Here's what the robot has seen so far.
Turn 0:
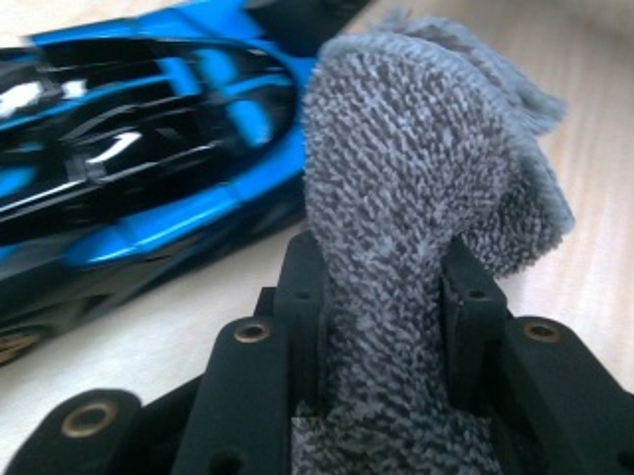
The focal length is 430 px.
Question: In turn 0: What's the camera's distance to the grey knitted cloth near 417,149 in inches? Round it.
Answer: 3

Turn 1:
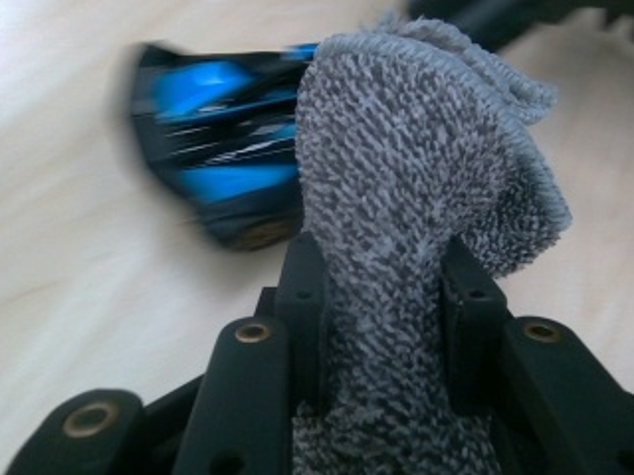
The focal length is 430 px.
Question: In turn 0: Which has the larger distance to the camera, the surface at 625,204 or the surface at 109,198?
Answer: surface at 625,204

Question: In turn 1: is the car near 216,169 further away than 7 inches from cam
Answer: No.

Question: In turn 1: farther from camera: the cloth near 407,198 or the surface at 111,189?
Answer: surface at 111,189

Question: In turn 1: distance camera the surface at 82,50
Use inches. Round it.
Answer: 7

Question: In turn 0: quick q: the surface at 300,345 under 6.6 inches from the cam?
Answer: Yes.

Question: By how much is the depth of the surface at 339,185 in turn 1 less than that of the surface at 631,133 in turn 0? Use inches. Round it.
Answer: 4

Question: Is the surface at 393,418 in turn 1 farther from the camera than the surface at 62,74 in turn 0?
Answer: No.

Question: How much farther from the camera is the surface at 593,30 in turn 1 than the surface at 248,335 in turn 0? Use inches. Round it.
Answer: 7

